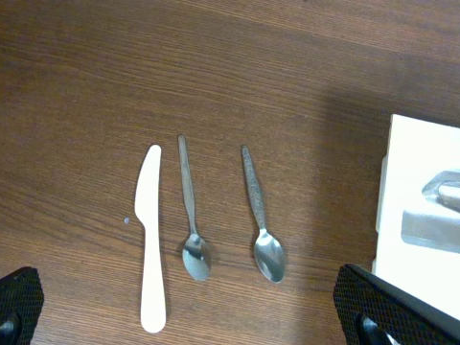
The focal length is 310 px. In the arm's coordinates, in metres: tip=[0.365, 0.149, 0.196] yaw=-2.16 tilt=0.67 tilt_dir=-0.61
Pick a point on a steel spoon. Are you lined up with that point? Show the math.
Steel spoon: at (269, 254)
Where the gripper would land, going straight down: (184, 254)
Gap right in the image ≈ 0.081 m
Gap up in the image ≈ 0.001 m
Image right, in the arm's axes = (cos(yaw), sin(yaw)) = (cos(-2.16), sin(-2.16)) = (-0.556, -0.831)
Image up, in the arm's axes = (-sin(yaw), cos(yaw)) = (0.831, -0.556)
Move = gap right · image right + gap up · image up = 0.081 · (-0.556, -0.831) + 0.001 · (0.831, -0.556) = (-0.044, -0.068) m
New position = tip + move = (0.365, 0.149) + (-0.044, -0.068) = (0.321, 0.081) m
Distance to move = √((-0.044)² + (-0.068)²) = 0.081 m
Lined up (within 0.02 m)? 0.081 ≥ 0.02, so no
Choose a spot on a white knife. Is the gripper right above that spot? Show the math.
White knife: at (146, 199)
Where the gripper would land, going straight down: (184, 254)
Gap right in the image ≈ -0.038 m
Gap up in the image ≈ 0.052 m
Image right, in the arm's axes = (cos(yaw), sin(yaw)) = (cos(-2.16), sin(-2.16)) = (-0.556, -0.831)
Image up, in the arm's axes = (-sin(yaw), cos(yaw)) = (0.831, -0.556)
Move = gap right · image right + gap up · image up = -0.038 · (-0.556, -0.831) + 0.052 · (0.831, -0.556) = (0.064, 0.003) m
New position = tip + move = (0.365, 0.149) + (0.064, 0.003) = (0.429, 0.152) m
Distance to move = √(0.064² + 0.003²) = 0.064 m
Lined up (within 0.02 m)? 0.064 ≥ 0.02, so no
